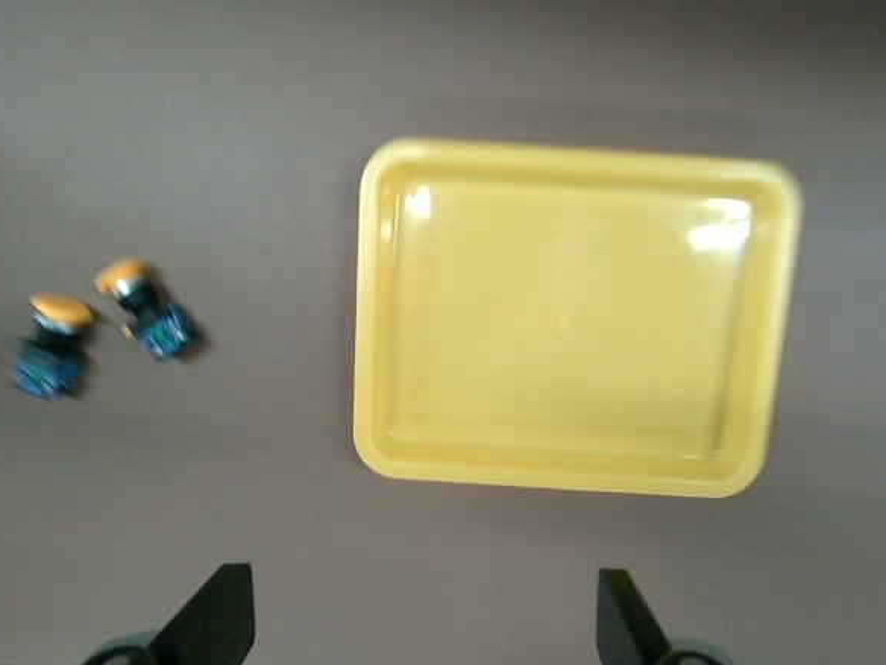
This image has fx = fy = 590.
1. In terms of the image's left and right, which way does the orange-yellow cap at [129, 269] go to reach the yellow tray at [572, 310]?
Right
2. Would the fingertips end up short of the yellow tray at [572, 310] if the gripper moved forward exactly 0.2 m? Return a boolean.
True
